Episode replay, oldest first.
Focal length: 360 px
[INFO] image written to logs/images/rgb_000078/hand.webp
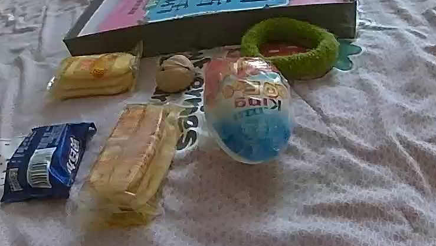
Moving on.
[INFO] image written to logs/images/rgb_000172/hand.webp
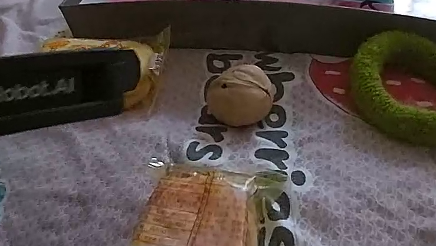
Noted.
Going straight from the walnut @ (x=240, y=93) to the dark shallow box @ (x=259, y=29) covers 6.0 centimetres.
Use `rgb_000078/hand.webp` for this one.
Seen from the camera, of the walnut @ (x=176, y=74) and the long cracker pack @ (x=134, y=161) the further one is the walnut.
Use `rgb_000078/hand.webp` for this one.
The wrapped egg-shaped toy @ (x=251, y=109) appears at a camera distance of 19.5 centimetres.
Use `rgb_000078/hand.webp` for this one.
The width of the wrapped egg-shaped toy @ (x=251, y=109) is 5.0 centimetres.
